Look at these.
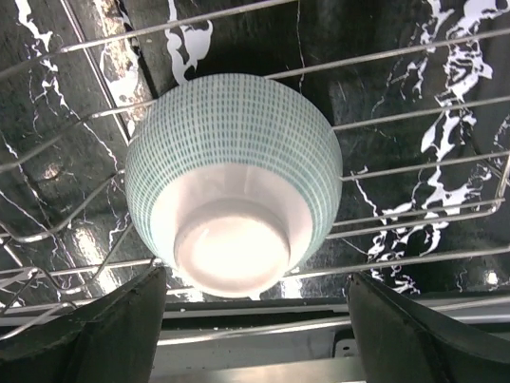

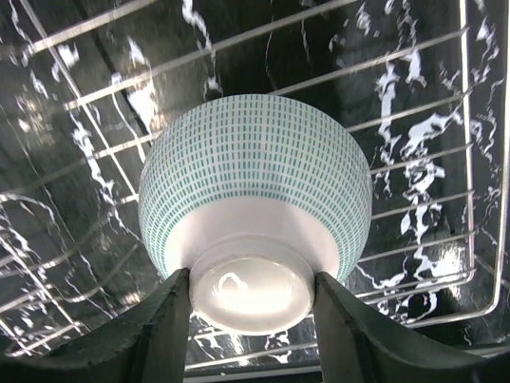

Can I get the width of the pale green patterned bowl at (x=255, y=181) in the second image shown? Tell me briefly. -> Around 0.084 meters, I'd say.
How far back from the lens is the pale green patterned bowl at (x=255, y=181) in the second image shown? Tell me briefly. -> Somewhere near 0.132 meters.
